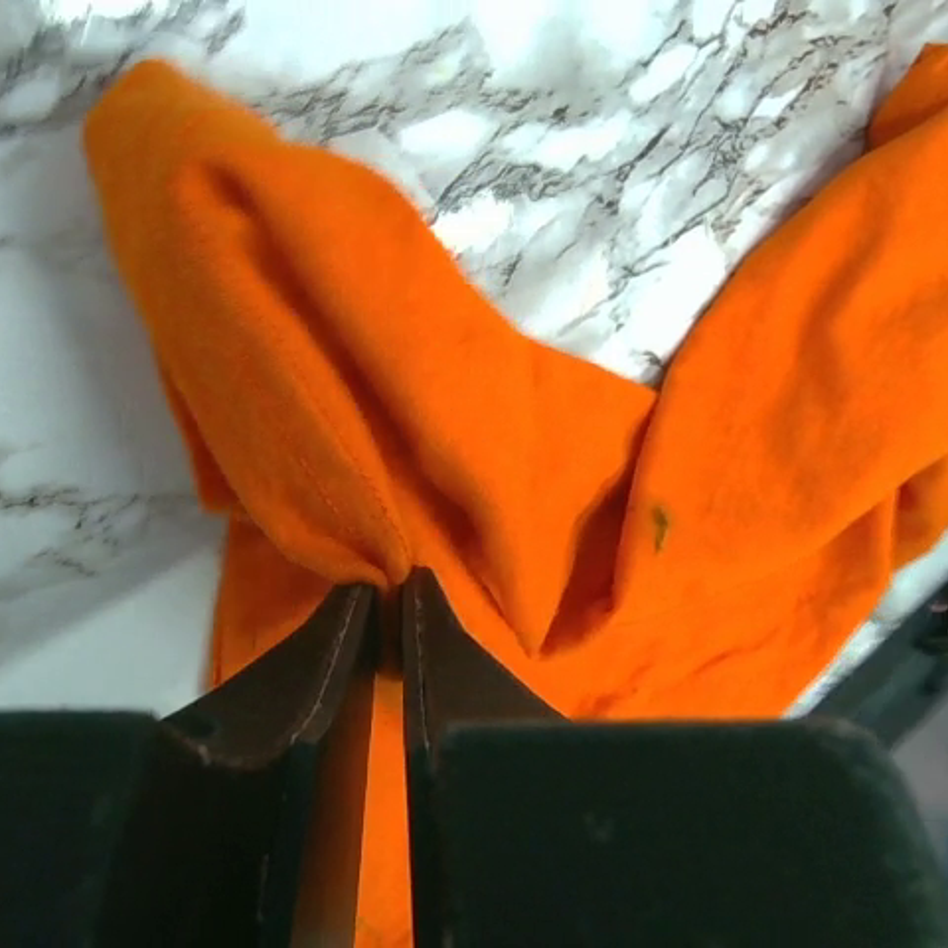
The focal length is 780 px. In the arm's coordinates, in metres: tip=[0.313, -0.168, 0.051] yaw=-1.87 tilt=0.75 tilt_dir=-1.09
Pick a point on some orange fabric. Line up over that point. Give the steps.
Orange fabric: at (439, 433)
Where the gripper would land: (311, 519)
Offset right in the picture ~ 0.013 m
Offset up in the picture ~ 0.026 m
Picture right, in the arm's axes = (cos(yaw), sin(yaw)) = (cos(-1.87), sin(-1.87)) = (-0.295, -0.956)
Picture up, in the arm's axes = (-sin(yaw), cos(yaw)) = (0.956, -0.295)
Move = offset right * picture right + offset up * picture up = 0.013 * (-0.295, -0.956) + 0.026 * (0.956, -0.295) = (0.021, -0.020) m
New position = tip + move = (0.313, -0.168) + (0.021, -0.020) = (0.334, -0.188) m
Length of the move = sqrt(0.021**2 + (-0.020)**2) = 0.029 m
Lined up before moving (within 0.02 m)? 0.029 >= 0.02, so no
